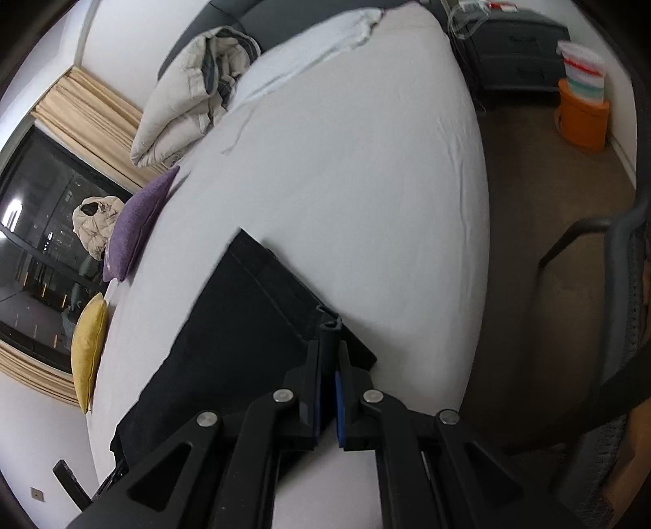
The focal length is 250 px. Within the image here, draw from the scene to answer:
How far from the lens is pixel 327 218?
0.198m

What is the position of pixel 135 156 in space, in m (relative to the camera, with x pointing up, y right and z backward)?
(0.777, -1.187, -1.084)

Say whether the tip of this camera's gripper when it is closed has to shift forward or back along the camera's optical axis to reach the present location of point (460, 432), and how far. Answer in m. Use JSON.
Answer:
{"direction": "back", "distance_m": 0.073}

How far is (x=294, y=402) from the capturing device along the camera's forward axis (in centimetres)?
7.6

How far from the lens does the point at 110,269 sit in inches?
23.10

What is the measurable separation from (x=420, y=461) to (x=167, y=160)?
1.721 m

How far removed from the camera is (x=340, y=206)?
19.6 cm

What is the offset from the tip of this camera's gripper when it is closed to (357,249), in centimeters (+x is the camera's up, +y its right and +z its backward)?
(5.8, 2.0, -3.9)

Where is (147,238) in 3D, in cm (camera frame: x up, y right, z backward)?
(13.2, -55.4, -62.9)

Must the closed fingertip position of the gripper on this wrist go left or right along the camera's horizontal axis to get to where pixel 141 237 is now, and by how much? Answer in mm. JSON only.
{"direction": "left", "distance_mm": 553}

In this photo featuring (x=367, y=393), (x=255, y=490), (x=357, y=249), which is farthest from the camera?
(x=357, y=249)

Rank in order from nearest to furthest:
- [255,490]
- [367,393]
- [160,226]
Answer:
[255,490] → [367,393] → [160,226]

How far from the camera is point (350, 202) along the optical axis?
0.629 ft

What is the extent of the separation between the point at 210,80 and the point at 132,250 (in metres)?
0.799

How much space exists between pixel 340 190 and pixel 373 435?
0.615ft

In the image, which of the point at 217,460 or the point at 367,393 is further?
the point at 367,393

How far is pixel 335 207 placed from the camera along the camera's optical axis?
199 mm

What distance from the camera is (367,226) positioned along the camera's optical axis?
0.563 ft

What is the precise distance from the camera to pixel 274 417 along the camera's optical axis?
6.8cm

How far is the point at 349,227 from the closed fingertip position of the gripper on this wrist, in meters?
0.093

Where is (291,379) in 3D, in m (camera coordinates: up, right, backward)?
(-0.038, -0.013, -0.092)

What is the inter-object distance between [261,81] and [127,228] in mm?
703

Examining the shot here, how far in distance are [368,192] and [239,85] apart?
107.3 cm

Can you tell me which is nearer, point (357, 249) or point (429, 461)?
point (429, 461)

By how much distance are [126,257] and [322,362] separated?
0.732 m

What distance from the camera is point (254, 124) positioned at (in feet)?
1.626
